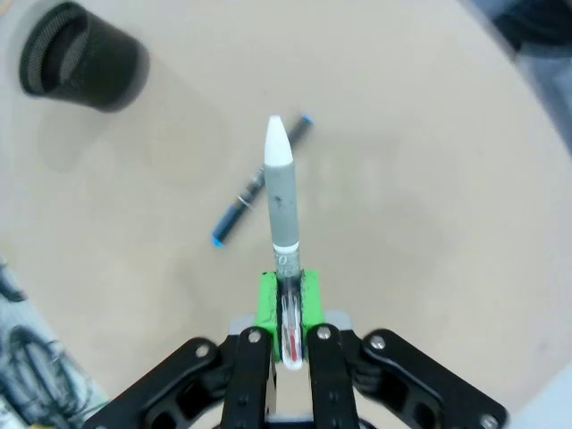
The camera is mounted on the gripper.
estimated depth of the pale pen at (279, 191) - 0.113 metres
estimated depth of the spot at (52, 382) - 0.493 metres
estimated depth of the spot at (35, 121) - 0.279 metres
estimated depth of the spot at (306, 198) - 0.270 metres
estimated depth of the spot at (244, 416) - 0.072 metres
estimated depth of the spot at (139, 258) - 0.293 metres
